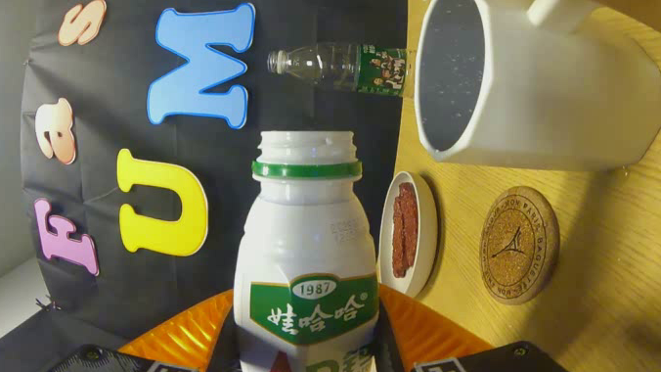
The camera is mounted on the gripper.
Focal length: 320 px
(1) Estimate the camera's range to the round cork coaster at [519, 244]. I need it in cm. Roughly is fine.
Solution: 20
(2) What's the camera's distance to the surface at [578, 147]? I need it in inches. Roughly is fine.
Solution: 4
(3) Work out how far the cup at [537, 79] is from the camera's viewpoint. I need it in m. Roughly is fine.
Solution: 0.08
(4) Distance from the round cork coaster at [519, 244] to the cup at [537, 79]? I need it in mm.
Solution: 164
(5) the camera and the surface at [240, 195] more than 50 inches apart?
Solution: Nope
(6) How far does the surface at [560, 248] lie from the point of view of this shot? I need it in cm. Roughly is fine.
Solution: 16
